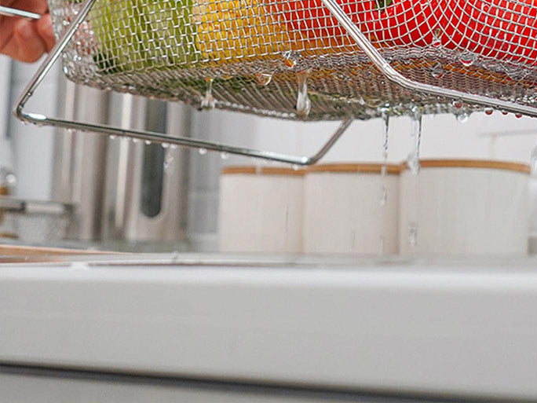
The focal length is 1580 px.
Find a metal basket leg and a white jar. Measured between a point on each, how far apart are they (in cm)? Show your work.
Metal basket leg: pixel (142, 133), depth ≈ 97.0 cm
White jar: pixel (463, 207), depth ≈ 131.8 cm
Gap in the image plane ≈ 24.1 cm
Depth gap = 131.8 − 97.0 = 34.8 cm
Straight-line distance = √(gap in the image plane² + depth gap²) = √(24.1² + 34.8²) = 42.3 cm
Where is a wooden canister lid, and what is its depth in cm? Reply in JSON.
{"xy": [473, 165], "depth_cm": 131.6}
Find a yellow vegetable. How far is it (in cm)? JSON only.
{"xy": [236, 17], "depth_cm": 87.2}
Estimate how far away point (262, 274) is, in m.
0.685
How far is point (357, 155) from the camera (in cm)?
161.3
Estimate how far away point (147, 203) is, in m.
1.690
